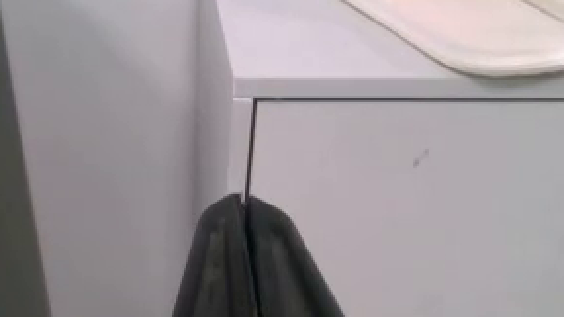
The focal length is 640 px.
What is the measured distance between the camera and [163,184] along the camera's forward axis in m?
0.64

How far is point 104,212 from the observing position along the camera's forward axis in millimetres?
644

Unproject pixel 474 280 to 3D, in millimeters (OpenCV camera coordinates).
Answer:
(108, 70, 378)

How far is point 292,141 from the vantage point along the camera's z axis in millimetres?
307

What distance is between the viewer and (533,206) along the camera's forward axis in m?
0.35

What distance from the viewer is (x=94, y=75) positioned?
56.7cm

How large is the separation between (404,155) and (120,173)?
14.56 inches

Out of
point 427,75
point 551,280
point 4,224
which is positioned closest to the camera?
point 427,75

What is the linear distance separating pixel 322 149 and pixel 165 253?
41.0 centimetres

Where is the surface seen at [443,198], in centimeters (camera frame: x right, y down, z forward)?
(8.0, 2.1, 34.2)

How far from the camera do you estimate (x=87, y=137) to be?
59.6cm

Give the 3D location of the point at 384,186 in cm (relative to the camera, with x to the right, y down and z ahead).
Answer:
(4.9, 1.5, 33.1)

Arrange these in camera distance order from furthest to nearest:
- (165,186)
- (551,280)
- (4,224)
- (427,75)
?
(165,186) → (4,224) → (551,280) → (427,75)

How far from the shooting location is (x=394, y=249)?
0.35 meters

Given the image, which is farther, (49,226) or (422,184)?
(49,226)

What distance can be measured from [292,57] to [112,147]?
0.34 m

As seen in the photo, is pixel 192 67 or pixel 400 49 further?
pixel 192 67

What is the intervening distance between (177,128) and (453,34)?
0.34 m

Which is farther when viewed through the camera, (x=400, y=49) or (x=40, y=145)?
(x=40, y=145)

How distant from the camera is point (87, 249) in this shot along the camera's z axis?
66.5 cm

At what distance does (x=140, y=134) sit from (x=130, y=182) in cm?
5.7

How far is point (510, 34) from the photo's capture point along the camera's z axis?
319 mm

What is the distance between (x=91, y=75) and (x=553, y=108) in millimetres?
384
